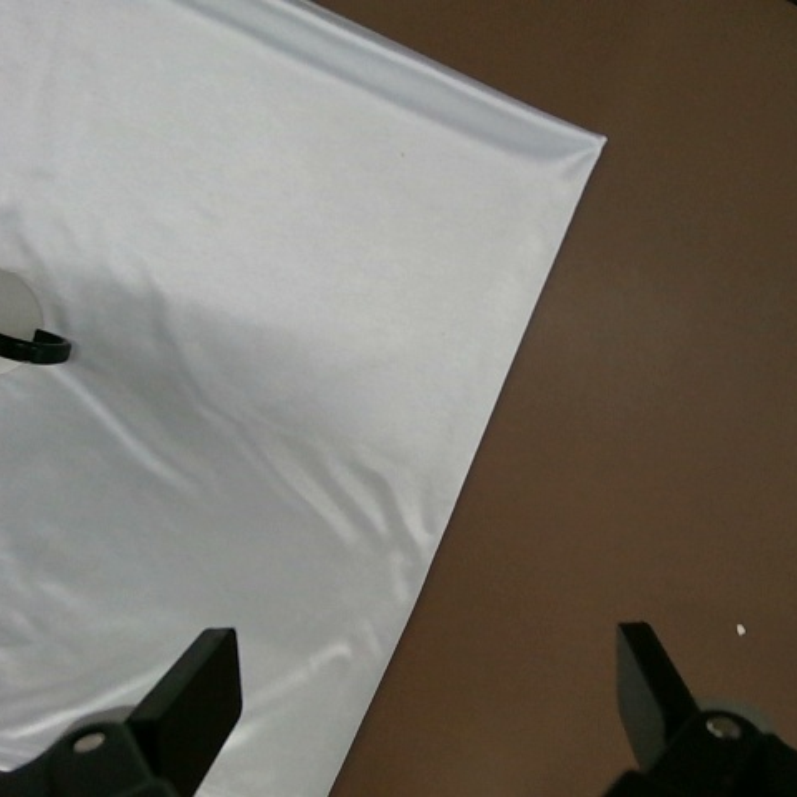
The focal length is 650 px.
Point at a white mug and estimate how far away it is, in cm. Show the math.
Pixel: (9, 316)
Endpoints: (4, 269), (4, 372)
Apparent span = 372 - 269 = 103 px
Real span ≈ 8.1 cm
Depth = focal length * real span / apparent span = 650 * 8.1 / 103 = 51.1 cm
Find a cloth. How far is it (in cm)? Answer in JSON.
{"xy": [286, 231], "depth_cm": 52.7}
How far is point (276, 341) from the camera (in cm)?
53.7
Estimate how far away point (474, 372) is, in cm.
55.4
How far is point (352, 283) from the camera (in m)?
0.537
